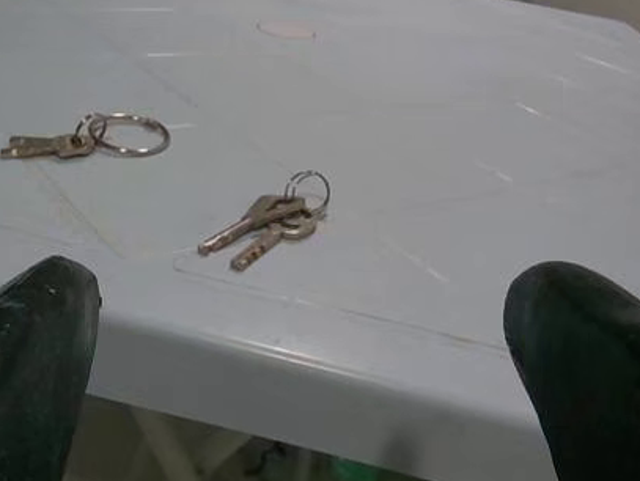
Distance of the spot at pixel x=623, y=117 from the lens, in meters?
The spot at pixel x=623, y=117 has a depth from the camera of 0.510 m.
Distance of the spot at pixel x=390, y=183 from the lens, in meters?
The spot at pixel x=390, y=183 has a depth from the camera of 0.333 m.
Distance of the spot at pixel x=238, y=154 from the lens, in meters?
The spot at pixel x=238, y=154 has a depth from the camera of 0.328 m.
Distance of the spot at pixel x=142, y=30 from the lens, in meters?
The spot at pixel x=142, y=30 has a depth from the camera of 0.477 m.
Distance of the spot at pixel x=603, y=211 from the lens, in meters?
The spot at pixel x=603, y=211 has a depth from the camera of 0.357 m.
